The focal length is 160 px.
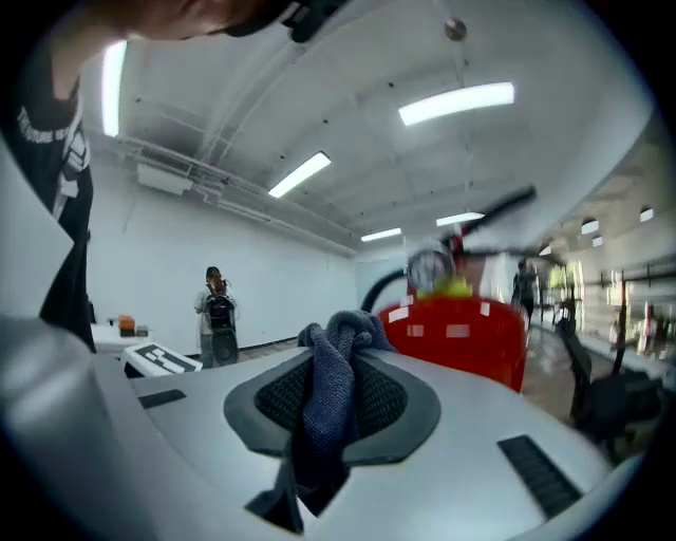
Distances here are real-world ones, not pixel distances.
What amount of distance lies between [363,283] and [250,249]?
3927 millimetres

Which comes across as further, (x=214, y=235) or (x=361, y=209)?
(x=361, y=209)

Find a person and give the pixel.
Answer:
(204, 302)

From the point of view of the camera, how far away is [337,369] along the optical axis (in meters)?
0.08

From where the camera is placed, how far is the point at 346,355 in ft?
0.30

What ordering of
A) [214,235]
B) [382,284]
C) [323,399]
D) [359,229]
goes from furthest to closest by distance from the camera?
1. [359,229]
2. [214,235]
3. [382,284]
4. [323,399]

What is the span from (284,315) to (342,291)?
8.137 ft

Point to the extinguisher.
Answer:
(465,328)

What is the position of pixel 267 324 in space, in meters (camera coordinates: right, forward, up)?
(-1.576, 3.429, -1.308)

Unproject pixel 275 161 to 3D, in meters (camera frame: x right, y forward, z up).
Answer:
(-1.180, 2.662, 2.093)

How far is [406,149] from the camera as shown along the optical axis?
2.43 meters

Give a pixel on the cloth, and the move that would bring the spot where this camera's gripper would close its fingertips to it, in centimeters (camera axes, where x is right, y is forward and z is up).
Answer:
[327, 391], offset (0.3, -2.9, -1.7)

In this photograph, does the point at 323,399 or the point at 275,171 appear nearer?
the point at 323,399

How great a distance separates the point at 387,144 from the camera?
92.98 inches

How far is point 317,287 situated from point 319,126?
399.4 cm

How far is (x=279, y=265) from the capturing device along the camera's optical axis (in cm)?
389.0

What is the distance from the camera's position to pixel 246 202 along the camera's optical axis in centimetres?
297.3

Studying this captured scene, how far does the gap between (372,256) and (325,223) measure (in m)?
2.10

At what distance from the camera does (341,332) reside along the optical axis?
9.8 cm

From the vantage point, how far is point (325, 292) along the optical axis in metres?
5.09
